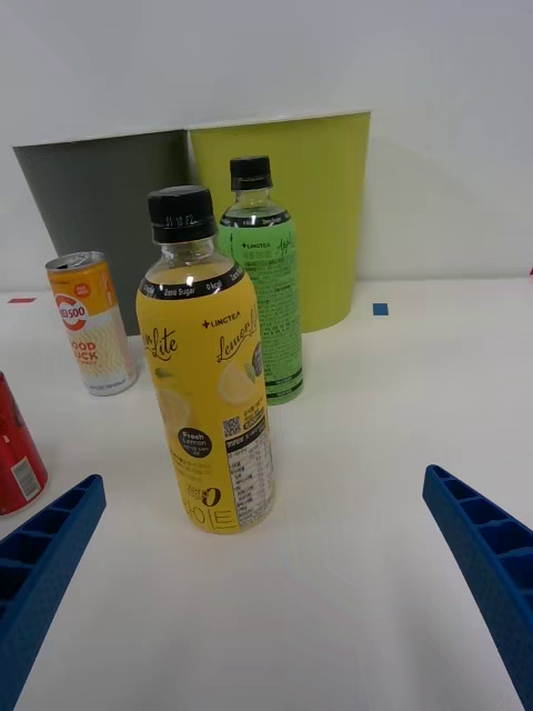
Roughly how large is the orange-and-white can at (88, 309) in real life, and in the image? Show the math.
Physical span ≈ 13.8 cm
Edges: (73, 254), (112, 393)
Span in pixels = √((112 − 73)² + (393 − 254)²) = 144 px
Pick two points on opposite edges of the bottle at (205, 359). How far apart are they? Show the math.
Physical span ≈ 6.0 cm
Edges: (150, 370), (260, 349)
Span in pixels = √((260 − 150)² + (370 − 349)²) = 112 px
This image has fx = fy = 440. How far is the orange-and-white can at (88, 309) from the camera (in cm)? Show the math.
Depth = focal length × physical span ÷ span in pixels = 440 × 13.8 ÷ 144 = 42.2 cm
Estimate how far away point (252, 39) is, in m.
0.520
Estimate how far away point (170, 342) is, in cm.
21.2
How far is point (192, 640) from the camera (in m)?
0.226
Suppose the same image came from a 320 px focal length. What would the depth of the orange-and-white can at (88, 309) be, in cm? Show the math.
Depth = focal length × physical span ÷ span in pixels = 320 × 13.8 ÷ 144 = 30.7 cm
